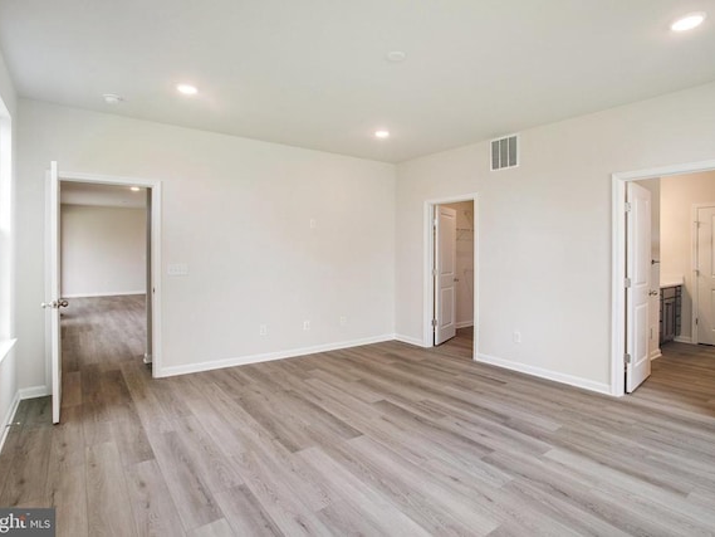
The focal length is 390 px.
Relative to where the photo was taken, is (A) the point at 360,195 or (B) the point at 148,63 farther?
(A) the point at 360,195

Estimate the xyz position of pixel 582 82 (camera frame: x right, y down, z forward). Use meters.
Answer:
(1.83, -1.51, 3.12)

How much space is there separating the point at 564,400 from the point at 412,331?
264 cm

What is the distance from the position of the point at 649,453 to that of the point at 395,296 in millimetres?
3986

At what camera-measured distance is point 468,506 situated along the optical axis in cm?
210

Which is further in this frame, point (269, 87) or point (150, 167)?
point (150, 167)

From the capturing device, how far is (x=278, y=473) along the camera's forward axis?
2.46 meters

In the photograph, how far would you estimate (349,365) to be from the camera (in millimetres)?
4822

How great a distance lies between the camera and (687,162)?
3174 mm

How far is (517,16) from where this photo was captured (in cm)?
229

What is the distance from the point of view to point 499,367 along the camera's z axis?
183 inches

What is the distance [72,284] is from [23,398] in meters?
10.2

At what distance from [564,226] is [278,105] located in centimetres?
316

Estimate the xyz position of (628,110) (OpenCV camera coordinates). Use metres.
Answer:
(2.51, -1.46, 3.52)

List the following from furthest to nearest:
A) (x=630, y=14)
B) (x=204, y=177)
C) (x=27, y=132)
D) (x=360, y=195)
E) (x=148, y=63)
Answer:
(x=360, y=195) > (x=204, y=177) > (x=27, y=132) > (x=148, y=63) > (x=630, y=14)

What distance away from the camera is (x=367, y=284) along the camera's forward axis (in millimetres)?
5963

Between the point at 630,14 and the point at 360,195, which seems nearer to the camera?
the point at 630,14

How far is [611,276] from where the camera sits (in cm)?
370

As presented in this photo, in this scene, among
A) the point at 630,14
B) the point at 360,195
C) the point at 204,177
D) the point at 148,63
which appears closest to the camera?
the point at 630,14

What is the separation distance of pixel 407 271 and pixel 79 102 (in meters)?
4.38

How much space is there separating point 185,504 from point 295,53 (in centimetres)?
290

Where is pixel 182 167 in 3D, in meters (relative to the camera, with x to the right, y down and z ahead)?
(-1.96, -1.13, 4.48)

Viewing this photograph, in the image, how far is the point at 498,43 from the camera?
2.58m
